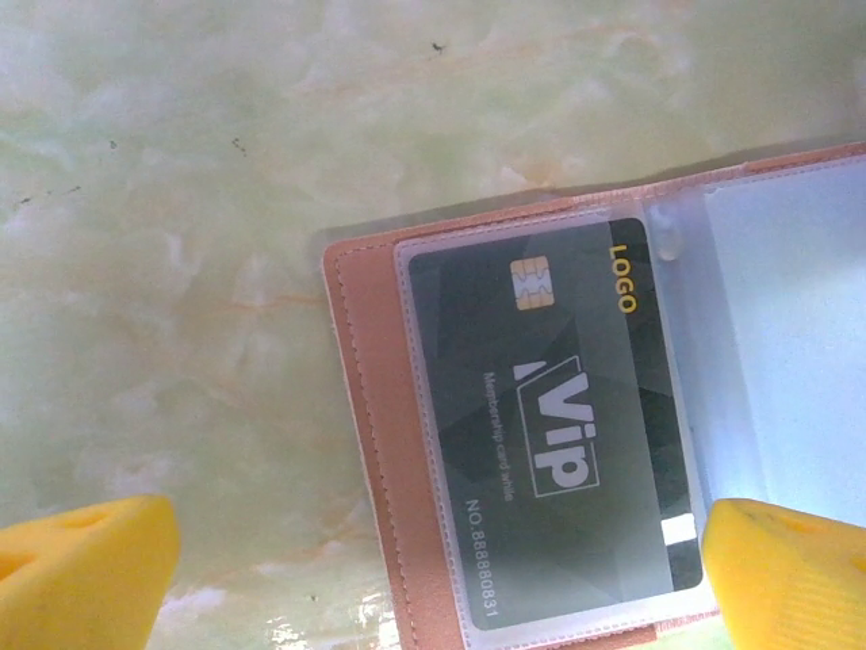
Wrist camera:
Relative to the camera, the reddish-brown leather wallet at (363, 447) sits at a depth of thirteen centimetres.
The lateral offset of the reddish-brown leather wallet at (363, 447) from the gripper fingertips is two centimetres to the left.
